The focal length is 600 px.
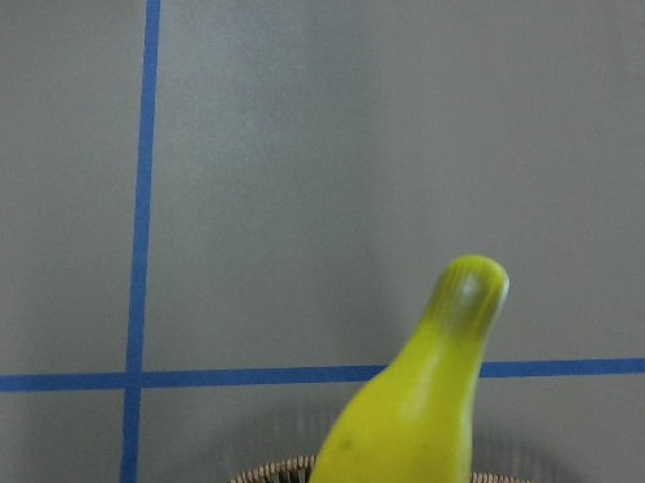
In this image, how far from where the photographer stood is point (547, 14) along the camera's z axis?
0.479 meters

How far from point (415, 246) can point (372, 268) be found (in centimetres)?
3.5

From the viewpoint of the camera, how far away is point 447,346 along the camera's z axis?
137 millimetres

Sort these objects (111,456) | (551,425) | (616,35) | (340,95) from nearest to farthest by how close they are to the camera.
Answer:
(111,456) < (551,425) < (340,95) < (616,35)

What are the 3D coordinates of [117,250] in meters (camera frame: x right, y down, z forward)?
(-0.137, 0.006, 0.402)

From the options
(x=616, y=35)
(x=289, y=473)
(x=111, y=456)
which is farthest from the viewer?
(x=616, y=35)

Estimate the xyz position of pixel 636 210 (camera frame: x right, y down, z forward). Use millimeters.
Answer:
(232, -23, 444)

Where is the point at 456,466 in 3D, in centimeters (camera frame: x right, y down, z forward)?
(2.9, 4.9, 13.2)

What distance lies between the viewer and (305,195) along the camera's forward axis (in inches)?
16.67

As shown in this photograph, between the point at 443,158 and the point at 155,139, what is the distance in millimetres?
208

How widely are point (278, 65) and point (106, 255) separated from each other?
0.608 ft

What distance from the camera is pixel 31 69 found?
16.84 inches

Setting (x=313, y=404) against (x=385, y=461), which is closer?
(x=385, y=461)

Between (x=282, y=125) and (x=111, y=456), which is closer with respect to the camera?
(x=111, y=456)

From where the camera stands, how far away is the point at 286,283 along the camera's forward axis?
0.407 metres

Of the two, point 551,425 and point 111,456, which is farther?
point 551,425

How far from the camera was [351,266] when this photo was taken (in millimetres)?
414

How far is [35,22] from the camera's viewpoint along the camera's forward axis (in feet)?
1.434

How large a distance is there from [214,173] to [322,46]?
131 millimetres

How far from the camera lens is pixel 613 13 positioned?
485mm

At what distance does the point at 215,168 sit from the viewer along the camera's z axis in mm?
422

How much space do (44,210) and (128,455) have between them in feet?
0.557

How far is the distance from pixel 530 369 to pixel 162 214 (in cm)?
27.1
